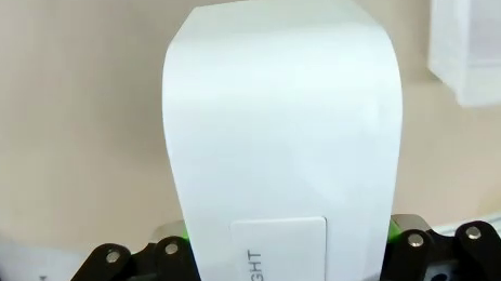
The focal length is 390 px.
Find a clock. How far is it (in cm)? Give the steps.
Location: (280, 134)
Endpoints: (171, 166), (398, 154)
Size in the image = sqrt((398 - 171)^2 + (166 - 154)^2) = 227 px
True size ≈ 4.9 cm
Distance from the camera = focal length * true size / size in the image = 390 * 4.9 / 227 = 8.4 cm
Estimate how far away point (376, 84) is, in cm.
7.6
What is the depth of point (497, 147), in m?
0.383
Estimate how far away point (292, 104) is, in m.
0.076
